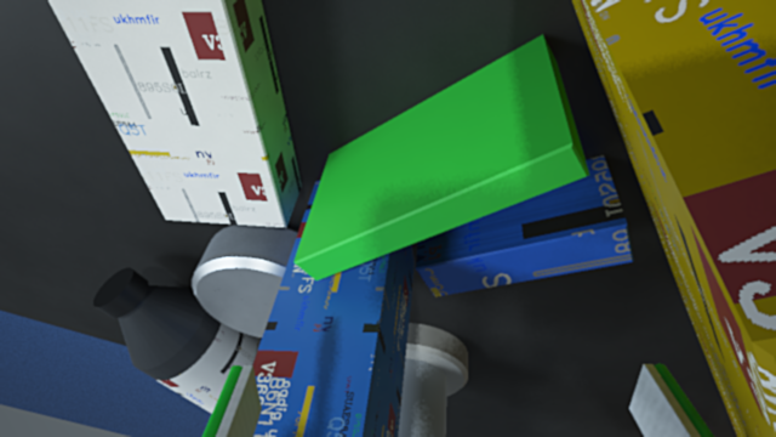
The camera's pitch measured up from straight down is 46 deg.
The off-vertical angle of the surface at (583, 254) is 90 deg.
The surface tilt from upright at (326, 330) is 0 deg.
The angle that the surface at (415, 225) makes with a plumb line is 90 deg.
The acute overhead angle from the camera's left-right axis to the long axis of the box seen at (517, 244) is 26 deg.
